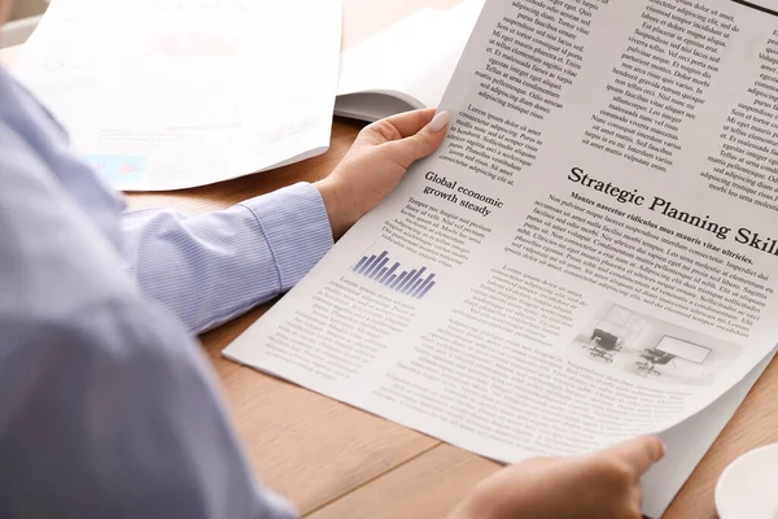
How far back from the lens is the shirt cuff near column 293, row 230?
159.5 cm
